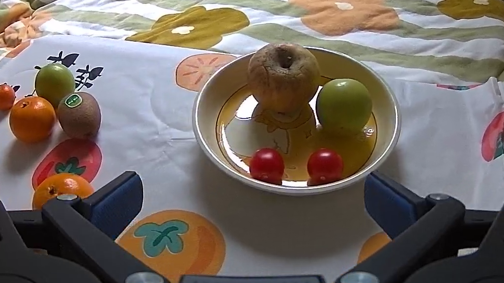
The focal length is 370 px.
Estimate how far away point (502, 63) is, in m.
0.668
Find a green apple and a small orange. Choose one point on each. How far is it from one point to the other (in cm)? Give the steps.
Green apple: at (342, 100), depth: about 32.7 cm
Small orange: at (31, 118), depth: about 35.4 cm
Offset across the image: about 32.7 cm
Depth offset = 35.4 - 32.7 = 2.7 cm
Distance = sqrt(offset across the image^2 + depth offset^2) = sqrt(32.7^2 + 2.7^2) = 32.8 cm
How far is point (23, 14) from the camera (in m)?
1.052
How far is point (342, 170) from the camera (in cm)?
29.8
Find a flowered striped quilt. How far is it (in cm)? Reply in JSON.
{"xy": [407, 12], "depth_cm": 88.6}
